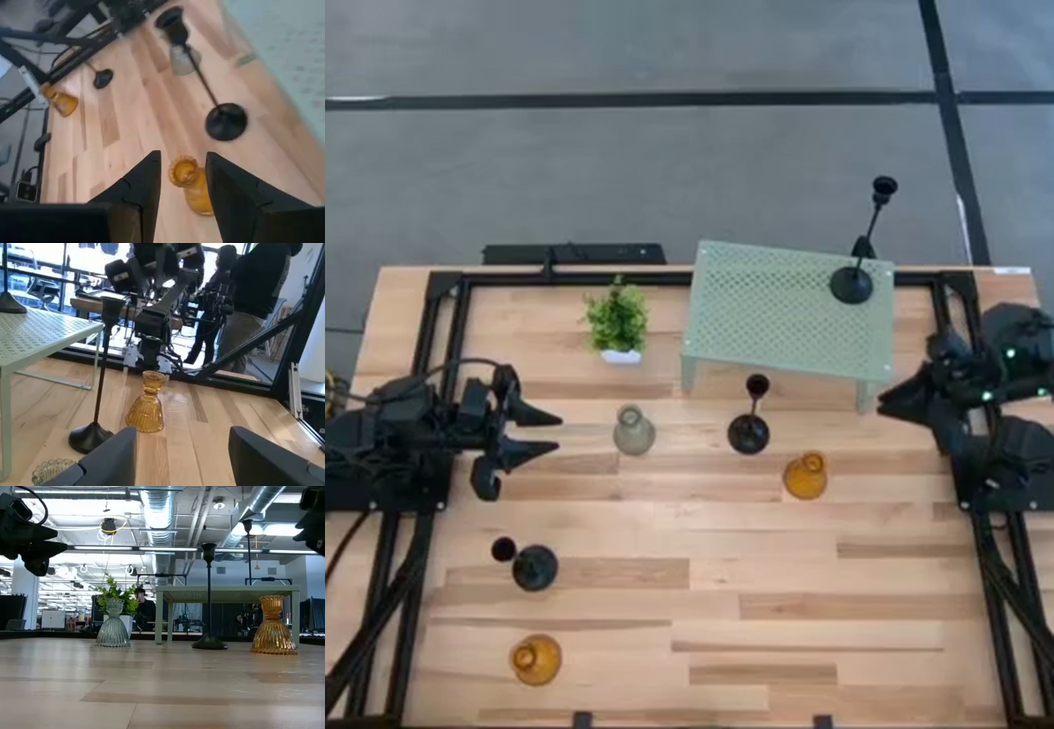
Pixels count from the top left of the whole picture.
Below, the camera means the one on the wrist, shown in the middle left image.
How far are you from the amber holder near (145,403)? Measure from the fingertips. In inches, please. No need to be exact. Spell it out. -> Sixteen inches.
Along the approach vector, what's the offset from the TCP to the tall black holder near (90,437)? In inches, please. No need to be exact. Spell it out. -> Eleven inches.
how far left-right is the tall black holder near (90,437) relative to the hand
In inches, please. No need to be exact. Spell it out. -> Left by four inches.
